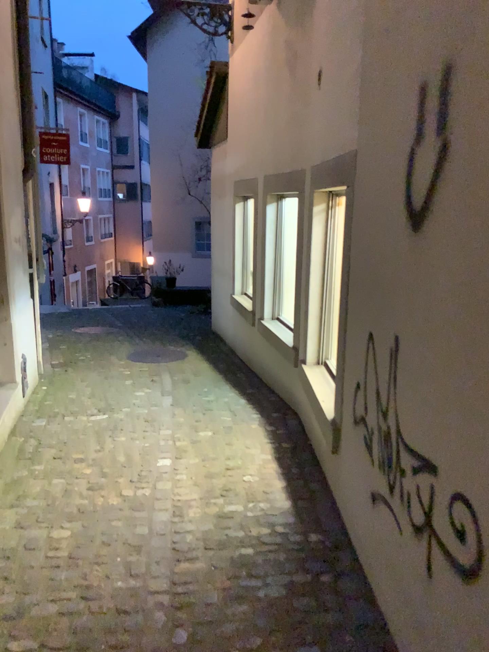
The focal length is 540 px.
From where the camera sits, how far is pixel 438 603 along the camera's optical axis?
55.4 inches

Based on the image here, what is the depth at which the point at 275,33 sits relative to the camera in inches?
171

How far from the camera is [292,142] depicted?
3.86 meters

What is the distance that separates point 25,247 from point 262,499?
119 inches

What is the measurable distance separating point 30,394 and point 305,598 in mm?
3190

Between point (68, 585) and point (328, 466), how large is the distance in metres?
1.38

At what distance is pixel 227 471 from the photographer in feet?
10.0

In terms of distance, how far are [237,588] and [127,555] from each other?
1.69 ft

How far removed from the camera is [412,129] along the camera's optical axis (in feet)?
5.32

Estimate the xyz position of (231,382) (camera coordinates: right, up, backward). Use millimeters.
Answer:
(-108, -582, -4949)

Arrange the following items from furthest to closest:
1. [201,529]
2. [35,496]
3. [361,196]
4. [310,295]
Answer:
[310,295], [35,496], [201,529], [361,196]

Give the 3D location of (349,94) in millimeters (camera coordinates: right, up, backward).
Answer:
(483, 1028, -2459)

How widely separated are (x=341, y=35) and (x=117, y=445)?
8.71ft

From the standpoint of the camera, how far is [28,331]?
440 centimetres

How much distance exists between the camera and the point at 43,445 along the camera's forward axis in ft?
11.2

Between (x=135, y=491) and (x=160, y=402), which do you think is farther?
(x=160, y=402)

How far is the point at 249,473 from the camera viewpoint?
3.03 meters

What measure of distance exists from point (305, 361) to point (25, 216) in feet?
8.60

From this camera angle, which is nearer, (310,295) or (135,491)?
(135,491)

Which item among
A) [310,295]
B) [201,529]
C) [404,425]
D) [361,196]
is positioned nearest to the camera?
[404,425]

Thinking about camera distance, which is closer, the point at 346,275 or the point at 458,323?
the point at 458,323

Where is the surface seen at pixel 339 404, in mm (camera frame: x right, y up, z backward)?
(470, -425, -2652)

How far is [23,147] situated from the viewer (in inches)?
171
